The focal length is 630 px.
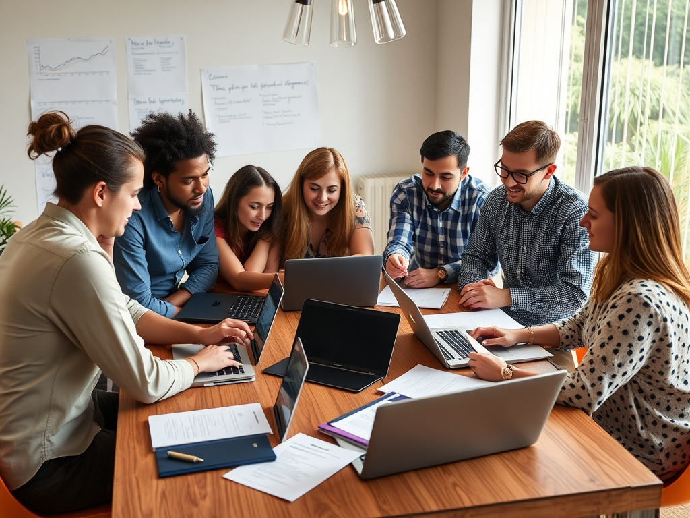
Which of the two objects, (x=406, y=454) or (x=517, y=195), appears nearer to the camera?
(x=406, y=454)

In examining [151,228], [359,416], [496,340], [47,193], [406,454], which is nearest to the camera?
[406,454]

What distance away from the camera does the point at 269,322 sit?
173 cm

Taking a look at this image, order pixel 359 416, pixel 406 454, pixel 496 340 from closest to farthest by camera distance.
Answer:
pixel 406 454, pixel 359 416, pixel 496 340

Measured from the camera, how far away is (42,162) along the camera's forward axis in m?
3.64

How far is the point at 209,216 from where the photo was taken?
95.2 inches

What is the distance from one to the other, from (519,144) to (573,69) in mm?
1040

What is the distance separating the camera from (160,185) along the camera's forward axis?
2207mm

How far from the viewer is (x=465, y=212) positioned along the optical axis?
2744 millimetres

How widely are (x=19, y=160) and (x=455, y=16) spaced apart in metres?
2.70

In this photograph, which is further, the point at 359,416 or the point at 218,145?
the point at 218,145

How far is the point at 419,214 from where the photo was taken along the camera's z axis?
2797mm

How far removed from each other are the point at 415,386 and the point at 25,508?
3.07ft

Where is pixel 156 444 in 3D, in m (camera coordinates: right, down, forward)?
(-0.39, 0.38, 1.29)

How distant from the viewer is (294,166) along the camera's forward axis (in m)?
4.04

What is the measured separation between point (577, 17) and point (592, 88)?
1.23 feet

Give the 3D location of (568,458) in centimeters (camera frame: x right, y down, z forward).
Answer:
(45, 40, 126)

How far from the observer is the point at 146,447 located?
1300 millimetres

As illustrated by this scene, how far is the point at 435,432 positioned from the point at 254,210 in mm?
1520

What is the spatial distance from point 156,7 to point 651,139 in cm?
275

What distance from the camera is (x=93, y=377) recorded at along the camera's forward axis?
1.51 m

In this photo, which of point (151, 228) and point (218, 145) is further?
point (218, 145)

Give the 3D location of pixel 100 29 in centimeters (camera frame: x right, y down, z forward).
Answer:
(-140, -131, 357)
